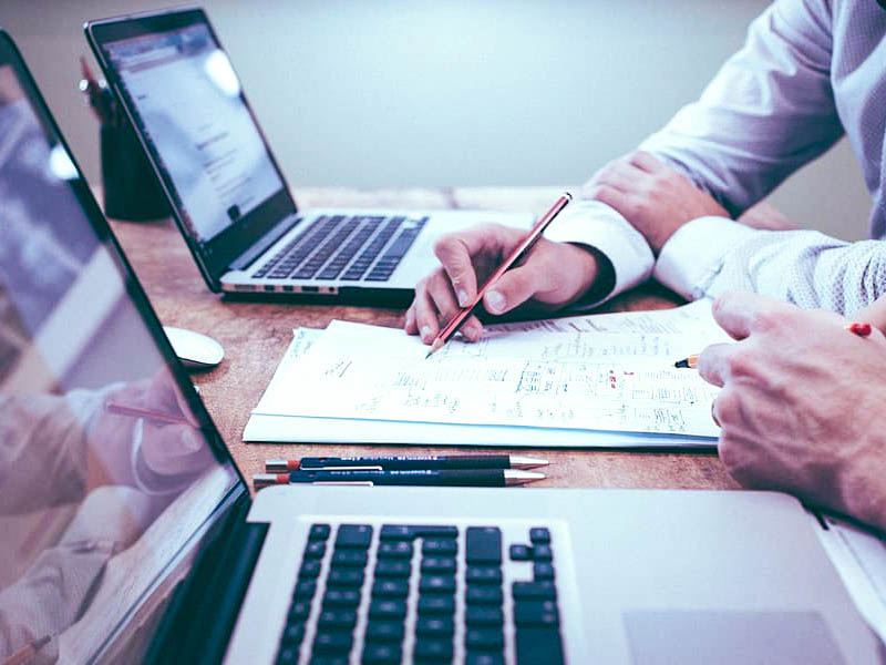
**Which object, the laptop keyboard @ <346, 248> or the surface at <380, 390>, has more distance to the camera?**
the laptop keyboard @ <346, 248>

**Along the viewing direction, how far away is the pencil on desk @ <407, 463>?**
55 cm

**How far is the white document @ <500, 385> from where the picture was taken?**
61 cm

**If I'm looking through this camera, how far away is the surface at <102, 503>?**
46 cm

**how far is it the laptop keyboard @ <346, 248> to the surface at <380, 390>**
23 cm

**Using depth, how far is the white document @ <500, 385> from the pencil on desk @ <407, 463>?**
9 cm

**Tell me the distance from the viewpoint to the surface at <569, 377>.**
61 cm

